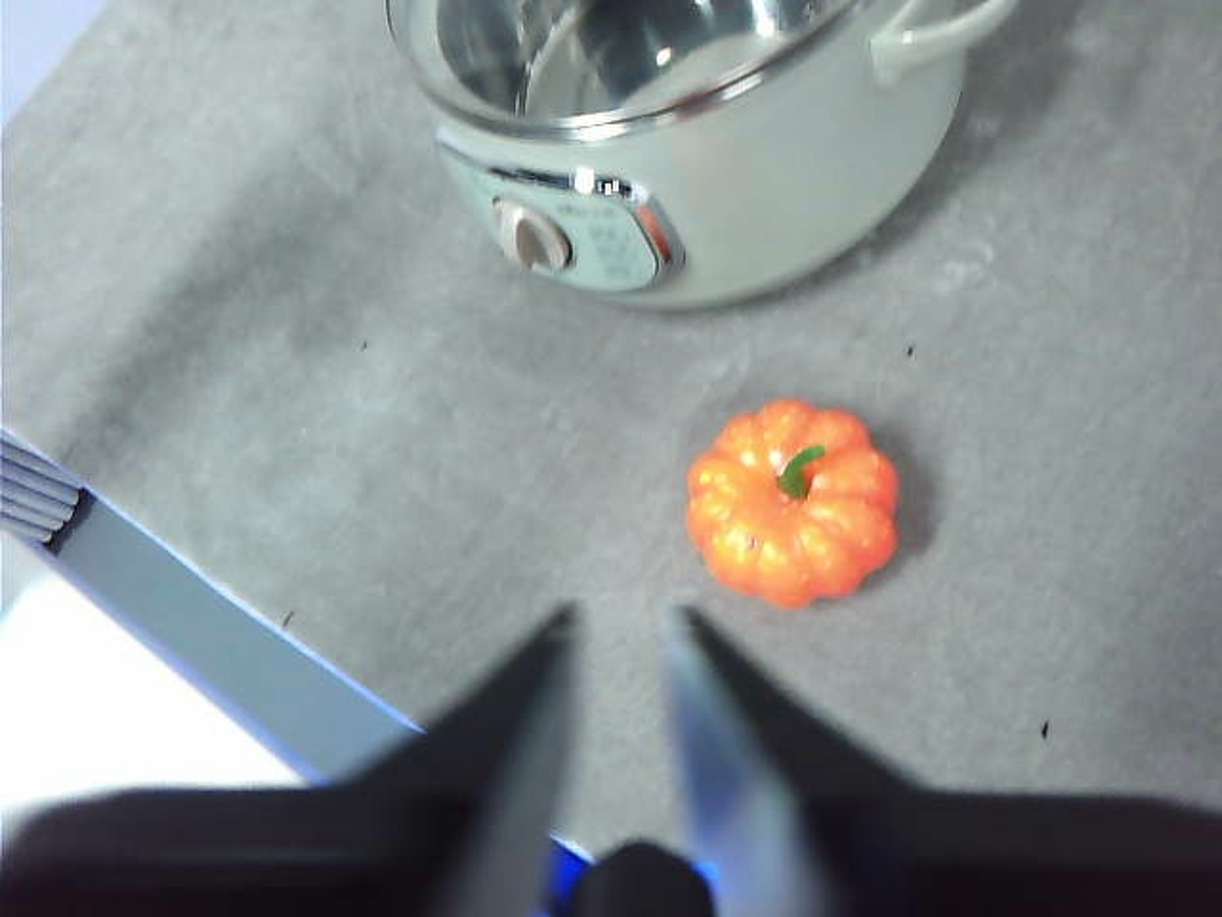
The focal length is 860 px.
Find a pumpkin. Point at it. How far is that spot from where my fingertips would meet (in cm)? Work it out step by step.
Where the fingertips would meet: at (625, 621), depth ≈ 13.4 cm
Pumpkin: at (793, 501), depth ≈ 32.8 cm
Forward = object depth − fingertip depth = 32.8 − 13.4 = 19.4 cm
Right of the fingertips ≈ 6.4 cm
Down from the fingertips ≈ -0.8 cm
Total distance = √(forward² + right² + down²) = √(19.4² + 6.4² + (-0.8)²) = 20.4 cm
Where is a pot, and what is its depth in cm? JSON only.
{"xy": [764, 172], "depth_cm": 33.3}
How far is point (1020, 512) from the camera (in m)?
0.348
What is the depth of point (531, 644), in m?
0.109
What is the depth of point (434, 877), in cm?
6.1
